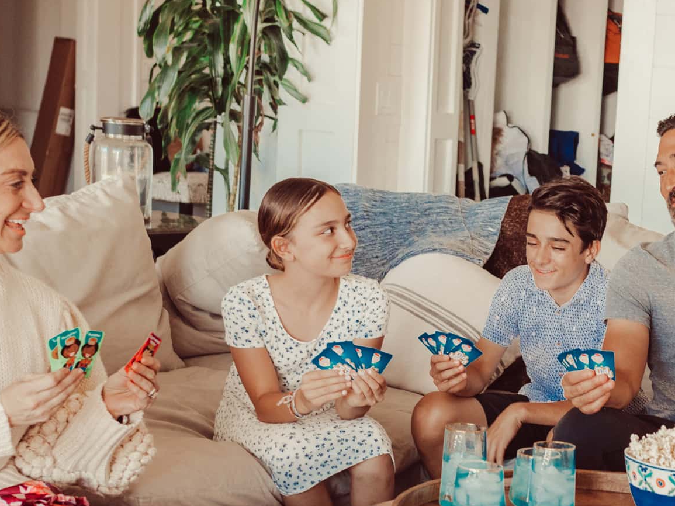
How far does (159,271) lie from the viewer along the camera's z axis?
11.2 ft

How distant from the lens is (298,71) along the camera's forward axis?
5.78 metres

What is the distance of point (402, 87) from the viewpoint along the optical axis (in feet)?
19.5

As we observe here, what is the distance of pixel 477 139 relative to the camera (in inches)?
262

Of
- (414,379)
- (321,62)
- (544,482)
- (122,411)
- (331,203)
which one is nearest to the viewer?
(544,482)

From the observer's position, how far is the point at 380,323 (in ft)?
9.20

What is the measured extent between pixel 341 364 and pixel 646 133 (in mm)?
3037

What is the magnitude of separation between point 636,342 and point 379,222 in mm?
1047

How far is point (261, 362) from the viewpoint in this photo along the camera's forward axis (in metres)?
2.71

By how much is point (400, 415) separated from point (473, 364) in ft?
0.93

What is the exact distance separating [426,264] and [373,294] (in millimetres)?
556

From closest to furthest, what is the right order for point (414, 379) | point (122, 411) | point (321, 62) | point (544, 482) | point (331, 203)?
point (544, 482)
point (122, 411)
point (331, 203)
point (414, 379)
point (321, 62)

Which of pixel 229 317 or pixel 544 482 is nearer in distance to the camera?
pixel 544 482

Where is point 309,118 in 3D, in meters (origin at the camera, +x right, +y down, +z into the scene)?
(-0.12, -0.58, 5.77)

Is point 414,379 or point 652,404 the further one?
point 414,379

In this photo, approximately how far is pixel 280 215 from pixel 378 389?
425mm

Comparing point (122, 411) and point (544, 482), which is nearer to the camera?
point (544, 482)

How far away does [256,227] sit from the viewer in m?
3.30

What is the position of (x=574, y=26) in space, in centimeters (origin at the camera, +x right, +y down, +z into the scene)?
(129, -124, 714)

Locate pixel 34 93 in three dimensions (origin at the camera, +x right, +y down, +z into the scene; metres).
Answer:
(-1.54, -0.81, 7.03)

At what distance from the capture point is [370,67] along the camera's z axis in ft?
18.6

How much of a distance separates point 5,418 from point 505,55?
17.4ft

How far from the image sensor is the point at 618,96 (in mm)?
5309
